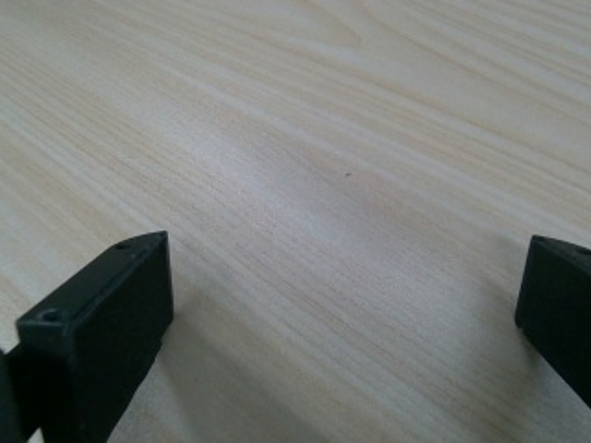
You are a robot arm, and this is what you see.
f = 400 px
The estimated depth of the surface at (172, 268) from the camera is 4.3 inches.
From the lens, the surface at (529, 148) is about 4.9 inches away.
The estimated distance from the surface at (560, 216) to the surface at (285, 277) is 3.2 inches.
